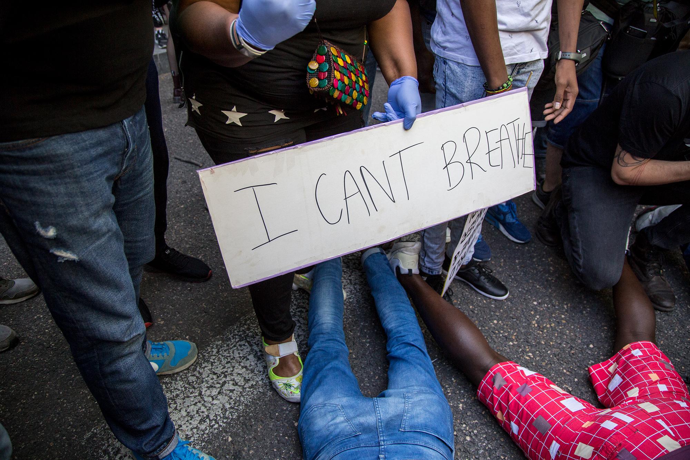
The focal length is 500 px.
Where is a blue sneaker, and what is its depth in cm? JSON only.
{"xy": [171, 356], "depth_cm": 166.0}
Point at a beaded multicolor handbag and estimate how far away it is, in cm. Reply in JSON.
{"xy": [337, 76], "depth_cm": 122.1}
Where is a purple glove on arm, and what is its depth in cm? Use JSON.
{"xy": [401, 102], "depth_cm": 137.7}
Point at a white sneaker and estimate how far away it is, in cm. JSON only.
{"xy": [278, 381], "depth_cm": 160.8}
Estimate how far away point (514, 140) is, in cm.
152.0
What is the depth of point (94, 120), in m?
0.95
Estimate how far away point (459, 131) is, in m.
1.42
